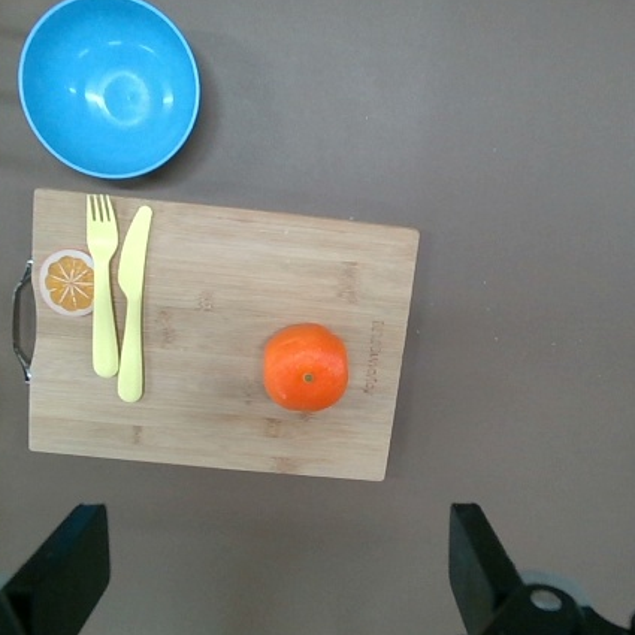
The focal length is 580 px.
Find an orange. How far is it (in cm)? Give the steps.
Pixel: (307, 359)
Edge pixels: (306, 323), (306, 411)
Span in pixels = 411 - 323 = 88 px
Actual span ≈ 7.2 cm
Depth = focal length * actual span / span in pixels = 580 * 7.2 / 88 = 47.5 cm
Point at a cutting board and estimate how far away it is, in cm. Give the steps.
Pixel: (233, 275)
Edge pixels: (37, 319), (401, 355)
Span in pixels = sqrt((401 - 37)^2 + (355 - 319)^2) = 366 px
Actual span ≈ 32.2 cm
Depth = focal length * actual span / span in pixels = 580 * 32.2 / 366 = 51.0 cm
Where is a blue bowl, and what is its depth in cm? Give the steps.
Pixel: (108, 78)
Edge pixels: (29, 124), (187, 45)
Span in pixels = sqrt((187 - 29)^2 + (124 - 45)^2) = 177 px
Actual span ≈ 13.4 cm
Depth = focal length * actual span / span in pixels = 580 * 13.4 / 177 = 43.9 cm
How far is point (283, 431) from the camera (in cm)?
53.1
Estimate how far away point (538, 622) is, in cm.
9.8
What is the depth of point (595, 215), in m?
0.52
